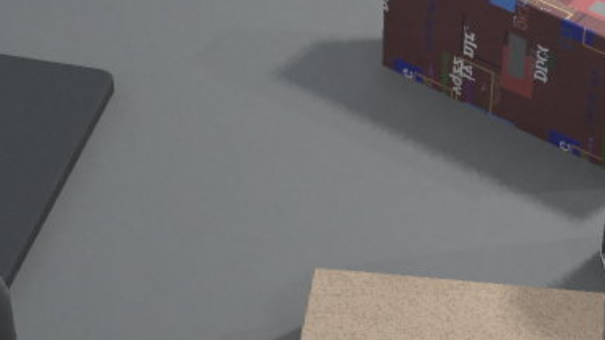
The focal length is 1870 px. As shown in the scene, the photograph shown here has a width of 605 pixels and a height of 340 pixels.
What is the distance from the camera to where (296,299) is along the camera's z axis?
96.6 cm

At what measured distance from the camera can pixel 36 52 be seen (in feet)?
3.706

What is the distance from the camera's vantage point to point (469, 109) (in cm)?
108.6

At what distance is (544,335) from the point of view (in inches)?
35.10

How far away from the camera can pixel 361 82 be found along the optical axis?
110.6 centimetres

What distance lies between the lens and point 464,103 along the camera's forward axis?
1.089 meters

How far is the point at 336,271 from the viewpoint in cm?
92.8

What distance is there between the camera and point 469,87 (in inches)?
42.49
